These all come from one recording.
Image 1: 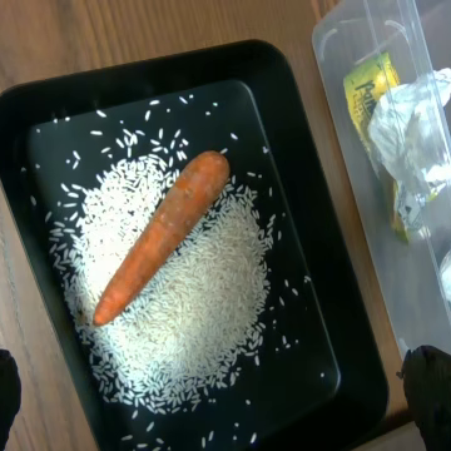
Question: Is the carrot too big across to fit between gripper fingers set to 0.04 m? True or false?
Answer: False.

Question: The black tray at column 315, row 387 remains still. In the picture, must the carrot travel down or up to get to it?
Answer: Down.

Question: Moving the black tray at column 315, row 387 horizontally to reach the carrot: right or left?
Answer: Left.

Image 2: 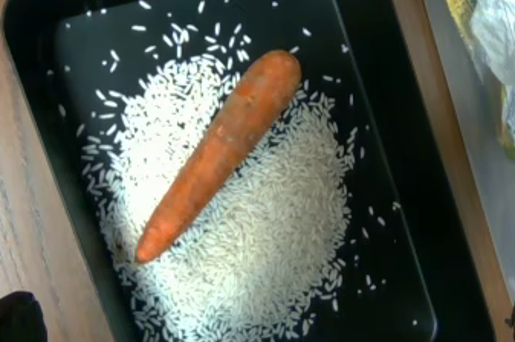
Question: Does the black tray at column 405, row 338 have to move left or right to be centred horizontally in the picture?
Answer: Left.

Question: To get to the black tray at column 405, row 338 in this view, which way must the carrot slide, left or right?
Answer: Right.

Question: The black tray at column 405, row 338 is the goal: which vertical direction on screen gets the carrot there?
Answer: Down.

